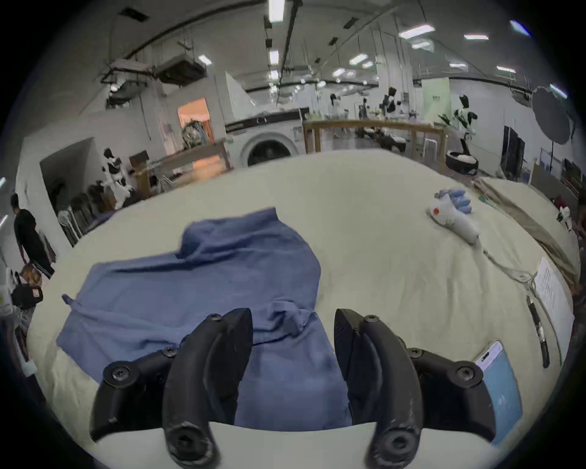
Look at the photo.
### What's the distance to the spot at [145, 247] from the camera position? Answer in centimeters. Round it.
35 centimeters

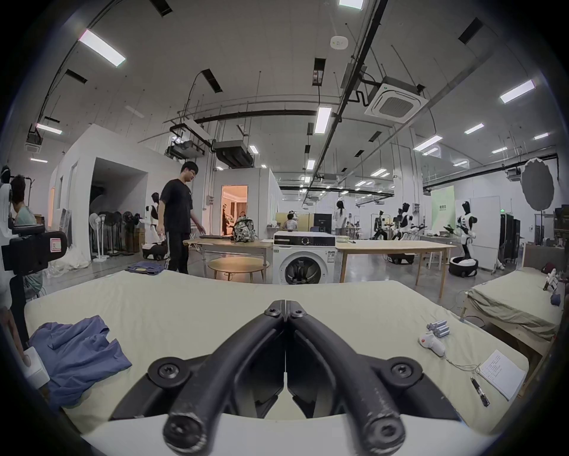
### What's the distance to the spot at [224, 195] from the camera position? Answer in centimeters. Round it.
689 centimeters

